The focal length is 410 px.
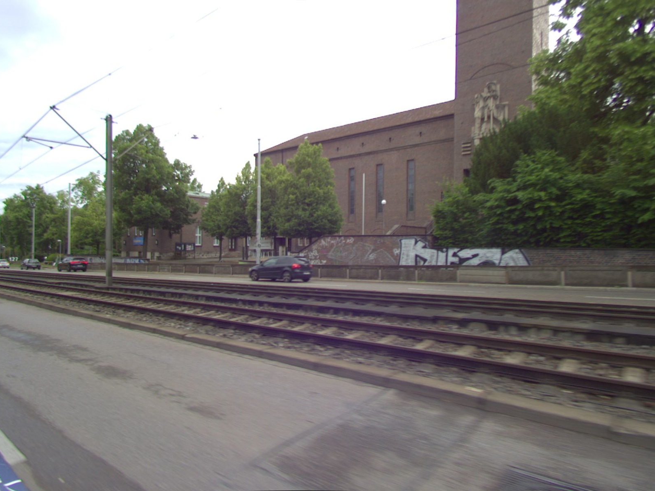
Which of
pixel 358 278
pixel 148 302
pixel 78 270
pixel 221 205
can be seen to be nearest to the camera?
pixel 148 302

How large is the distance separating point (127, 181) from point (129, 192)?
1358 mm

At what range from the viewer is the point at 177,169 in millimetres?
47982

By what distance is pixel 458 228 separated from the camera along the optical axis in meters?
21.5

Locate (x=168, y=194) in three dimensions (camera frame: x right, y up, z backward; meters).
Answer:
(-17.91, 5.53, -44.99)

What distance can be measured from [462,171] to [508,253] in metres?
26.3

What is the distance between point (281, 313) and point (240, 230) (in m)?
33.5

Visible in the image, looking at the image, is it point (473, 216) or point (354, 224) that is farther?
point (354, 224)

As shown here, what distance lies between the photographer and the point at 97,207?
211ft

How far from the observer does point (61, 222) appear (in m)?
69.6

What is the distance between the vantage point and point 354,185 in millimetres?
56972

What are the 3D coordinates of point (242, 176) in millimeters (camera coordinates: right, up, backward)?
(-9299, 7359, -44143)

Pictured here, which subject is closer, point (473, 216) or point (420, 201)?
point (473, 216)

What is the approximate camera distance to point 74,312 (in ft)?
35.7

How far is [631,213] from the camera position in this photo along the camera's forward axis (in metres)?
16.9

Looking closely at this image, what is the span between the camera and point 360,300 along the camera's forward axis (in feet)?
41.3

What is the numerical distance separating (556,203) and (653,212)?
348 cm

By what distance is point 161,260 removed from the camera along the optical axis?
51018 millimetres

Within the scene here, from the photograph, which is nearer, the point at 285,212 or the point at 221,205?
the point at 285,212

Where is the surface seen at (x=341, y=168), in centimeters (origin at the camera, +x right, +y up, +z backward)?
(192, 1065, -5811)

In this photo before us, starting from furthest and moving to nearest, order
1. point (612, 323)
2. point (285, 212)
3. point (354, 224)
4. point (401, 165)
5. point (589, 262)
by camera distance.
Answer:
point (354, 224)
point (401, 165)
point (285, 212)
point (589, 262)
point (612, 323)

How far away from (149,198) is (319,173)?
2123 cm

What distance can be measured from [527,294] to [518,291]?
1.69 meters
